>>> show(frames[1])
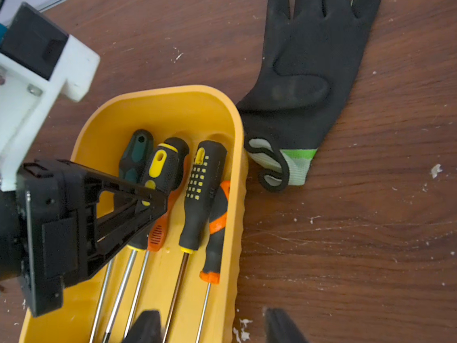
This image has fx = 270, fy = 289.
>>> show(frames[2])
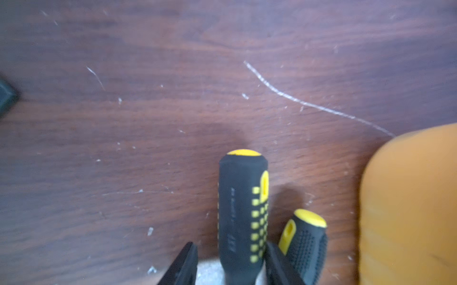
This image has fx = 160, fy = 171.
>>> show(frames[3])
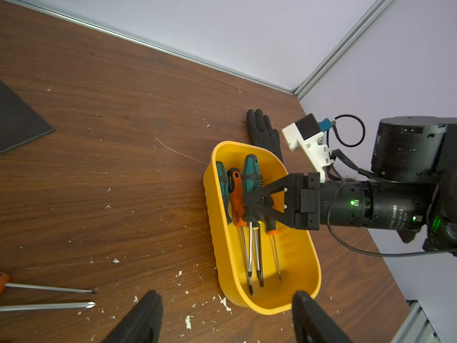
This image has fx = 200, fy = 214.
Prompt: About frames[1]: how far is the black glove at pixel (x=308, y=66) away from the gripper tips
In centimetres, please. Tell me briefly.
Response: It's 23.2 centimeters.

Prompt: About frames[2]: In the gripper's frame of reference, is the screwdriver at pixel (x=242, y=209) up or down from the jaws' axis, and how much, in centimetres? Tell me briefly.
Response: That's 2.9 centimeters up, gripper frame.

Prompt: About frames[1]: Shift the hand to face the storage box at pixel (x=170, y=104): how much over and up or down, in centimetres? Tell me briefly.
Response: Translate 3.4 centimeters to the left and 2.9 centimeters up.

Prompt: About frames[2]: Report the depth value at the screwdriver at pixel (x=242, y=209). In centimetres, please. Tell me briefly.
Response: Maybe 7.9 centimeters.

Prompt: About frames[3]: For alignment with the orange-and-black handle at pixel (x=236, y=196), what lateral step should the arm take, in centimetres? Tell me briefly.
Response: Something like 2.0 centimeters to the right.

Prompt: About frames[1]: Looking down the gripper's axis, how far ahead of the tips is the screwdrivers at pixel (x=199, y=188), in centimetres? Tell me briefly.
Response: Around 14.5 centimeters to go.

